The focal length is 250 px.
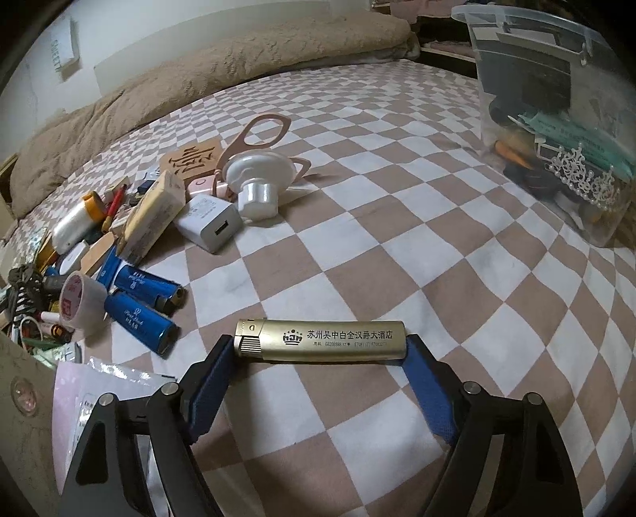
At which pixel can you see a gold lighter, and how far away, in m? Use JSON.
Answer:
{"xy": [322, 341], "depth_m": 0.105}

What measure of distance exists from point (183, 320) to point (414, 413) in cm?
13.3

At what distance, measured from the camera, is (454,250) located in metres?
0.137

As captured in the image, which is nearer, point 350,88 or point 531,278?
point 531,278

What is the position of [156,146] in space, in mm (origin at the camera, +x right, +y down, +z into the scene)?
(-332, -259, 365)

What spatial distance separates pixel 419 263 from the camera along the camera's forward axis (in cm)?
13.5

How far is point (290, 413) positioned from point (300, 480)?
31 millimetres

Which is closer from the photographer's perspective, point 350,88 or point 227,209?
point 227,209

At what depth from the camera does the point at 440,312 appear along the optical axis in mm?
114

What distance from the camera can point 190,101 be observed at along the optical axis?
586mm

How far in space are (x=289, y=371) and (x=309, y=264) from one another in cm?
6.3

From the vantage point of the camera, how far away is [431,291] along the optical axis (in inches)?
4.83

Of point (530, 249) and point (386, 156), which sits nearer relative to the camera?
point (530, 249)

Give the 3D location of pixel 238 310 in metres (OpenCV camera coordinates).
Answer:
(-0.045, 0.020, 0.130)

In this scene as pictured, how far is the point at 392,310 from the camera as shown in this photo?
0.391 feet

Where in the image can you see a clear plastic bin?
[557,119]

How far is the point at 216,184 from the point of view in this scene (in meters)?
0.189

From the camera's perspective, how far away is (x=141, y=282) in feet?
0.461

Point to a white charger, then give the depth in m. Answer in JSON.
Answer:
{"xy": [209, 228], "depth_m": 0.151}

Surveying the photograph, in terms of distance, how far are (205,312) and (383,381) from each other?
103mm
